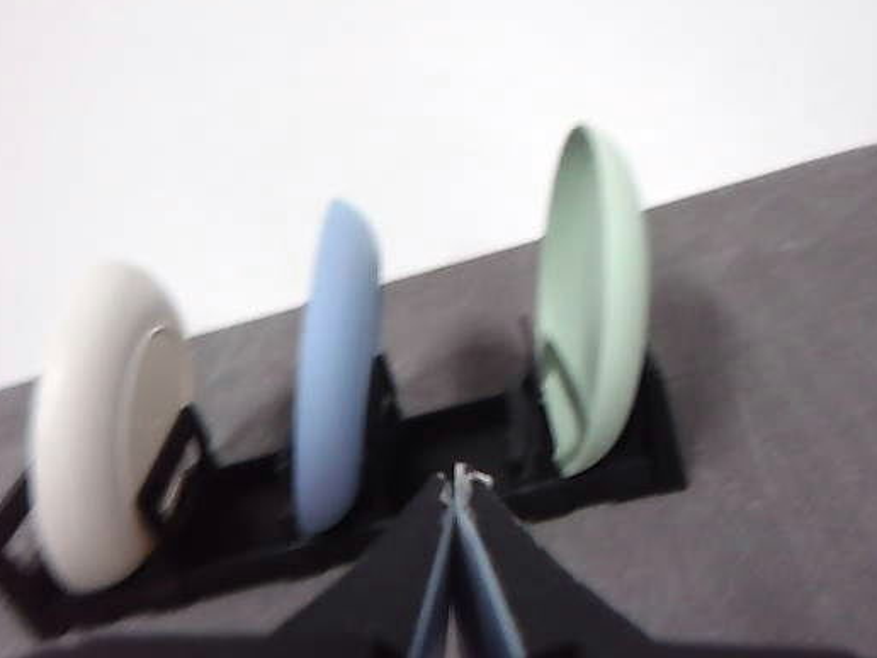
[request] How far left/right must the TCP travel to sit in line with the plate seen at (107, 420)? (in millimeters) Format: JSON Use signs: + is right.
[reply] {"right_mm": -181}
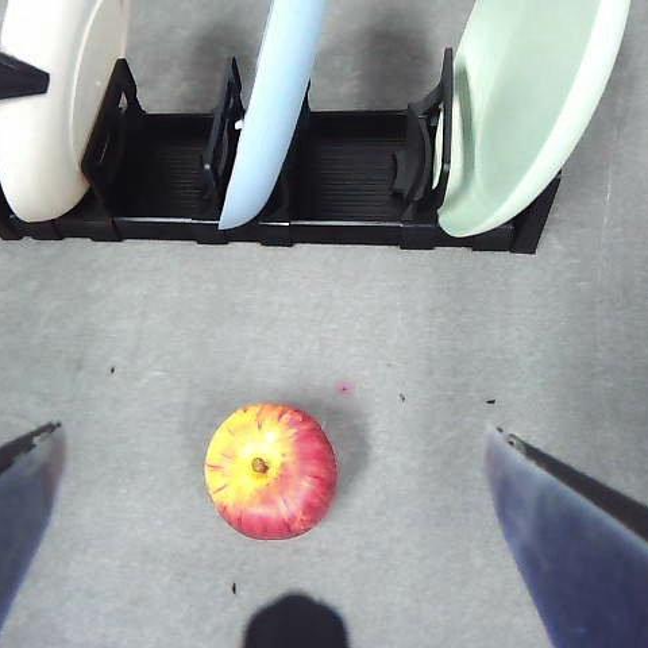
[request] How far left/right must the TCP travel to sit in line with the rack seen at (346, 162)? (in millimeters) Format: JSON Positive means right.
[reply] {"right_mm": 45}
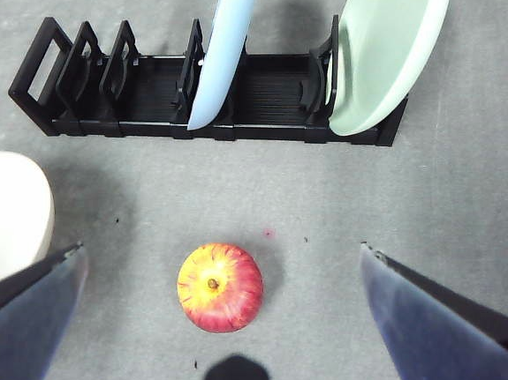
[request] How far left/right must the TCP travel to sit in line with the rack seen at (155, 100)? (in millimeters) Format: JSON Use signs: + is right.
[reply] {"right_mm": -92}
